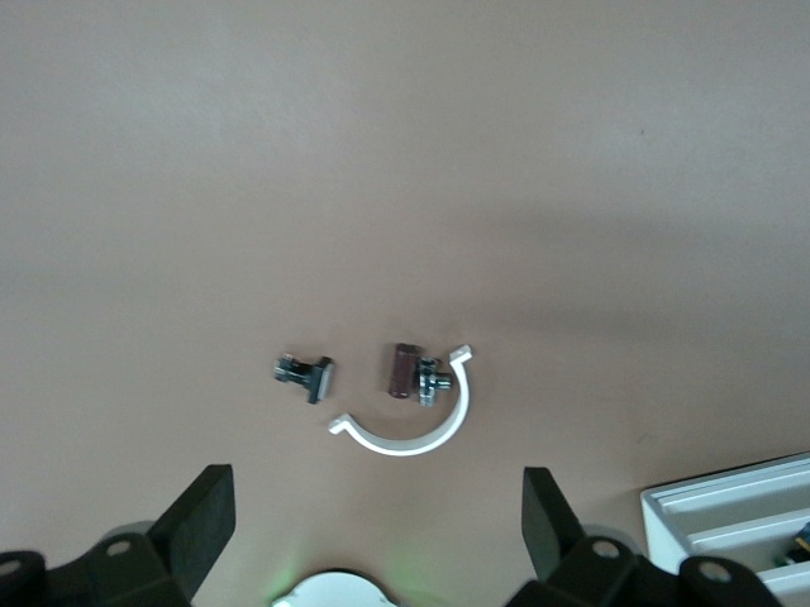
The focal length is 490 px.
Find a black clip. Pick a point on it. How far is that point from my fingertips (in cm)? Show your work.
Where the fingertips would meet: pixel (378, 494), depth: about 16.4 cm
Black clip: pixel (306, 372), depth: about 58.8 cm
Ahead = object depth - fingertip depth = 58.8 - 16.4 = 42.4 cm
Right of the fingertips: about -11.2 cm
Down from the fingertips: about 1.4 cm
Distance = sqrt(ahead^2 + right^2 + down^2) = sqrt(42.4^2 + (-11.2)^2 + 1.4^2) = 43.9 cm
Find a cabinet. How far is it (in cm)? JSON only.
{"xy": [727, 514], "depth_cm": 64.5}
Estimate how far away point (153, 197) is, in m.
0.539
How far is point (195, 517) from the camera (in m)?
0.123
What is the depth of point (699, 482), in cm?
64.8
